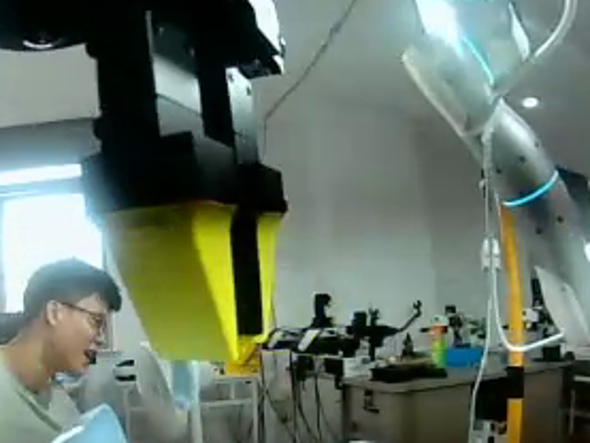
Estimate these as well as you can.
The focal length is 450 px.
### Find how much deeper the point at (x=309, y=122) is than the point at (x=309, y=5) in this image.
Approx. 0.96 m.

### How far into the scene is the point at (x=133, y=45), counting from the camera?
Approx. 0.08 m.

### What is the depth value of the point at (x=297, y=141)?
Approx. 3.12 m.

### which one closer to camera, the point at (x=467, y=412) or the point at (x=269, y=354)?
The point at (x=467, y=412).

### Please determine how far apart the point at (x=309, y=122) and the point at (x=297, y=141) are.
Approx. 0.19 m.

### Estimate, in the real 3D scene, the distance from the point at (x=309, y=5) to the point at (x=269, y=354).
Approx. 1.90 m.

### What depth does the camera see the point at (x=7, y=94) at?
Approx. 2.29 m.

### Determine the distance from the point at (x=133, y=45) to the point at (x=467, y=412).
Approx. 1.78 m.

